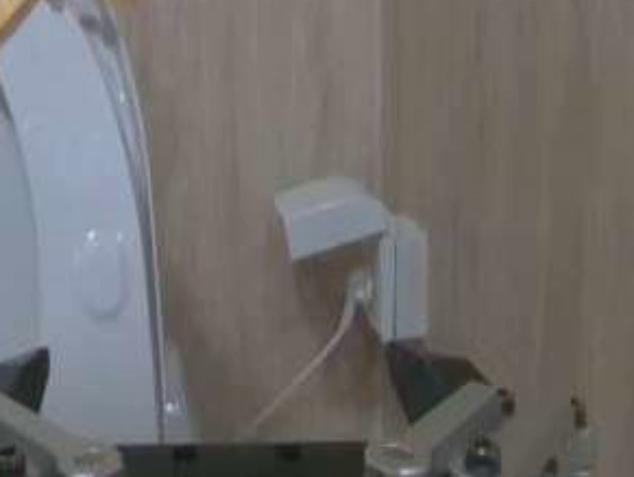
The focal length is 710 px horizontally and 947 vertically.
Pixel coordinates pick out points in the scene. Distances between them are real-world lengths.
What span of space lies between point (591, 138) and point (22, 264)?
1.439ft

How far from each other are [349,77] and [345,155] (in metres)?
0.077

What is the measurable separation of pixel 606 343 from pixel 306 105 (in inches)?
18.95

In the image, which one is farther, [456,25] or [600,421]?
[456,25]

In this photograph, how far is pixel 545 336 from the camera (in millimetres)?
594

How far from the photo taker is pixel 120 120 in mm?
530

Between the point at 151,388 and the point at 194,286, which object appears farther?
the point at 194,286

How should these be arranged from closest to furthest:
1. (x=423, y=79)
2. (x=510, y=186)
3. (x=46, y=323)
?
(x=46, y=323) → (x=510, y=186) → (x=423, y=79)

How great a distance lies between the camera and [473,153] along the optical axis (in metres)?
0.692

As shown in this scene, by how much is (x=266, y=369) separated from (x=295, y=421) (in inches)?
2.43

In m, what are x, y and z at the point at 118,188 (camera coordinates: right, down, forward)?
(-0.152, -0.029, 0.523)

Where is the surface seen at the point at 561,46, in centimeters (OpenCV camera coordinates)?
(17.7, -10.8, 55.1)

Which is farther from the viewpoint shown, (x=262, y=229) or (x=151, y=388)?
(x=262, y=229)

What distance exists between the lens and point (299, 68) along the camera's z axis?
2.975 ft

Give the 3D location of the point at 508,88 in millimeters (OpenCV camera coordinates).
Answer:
(158, -97, 625)

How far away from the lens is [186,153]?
889 mm

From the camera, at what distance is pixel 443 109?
75.0cm

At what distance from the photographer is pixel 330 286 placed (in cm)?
95.1

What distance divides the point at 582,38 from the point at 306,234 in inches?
13.73

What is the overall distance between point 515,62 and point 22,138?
15.84 inches

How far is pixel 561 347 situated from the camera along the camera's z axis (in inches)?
22.51

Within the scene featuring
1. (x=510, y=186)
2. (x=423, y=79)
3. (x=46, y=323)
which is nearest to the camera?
(x=46, y=323)

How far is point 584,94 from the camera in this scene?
20.73 inches
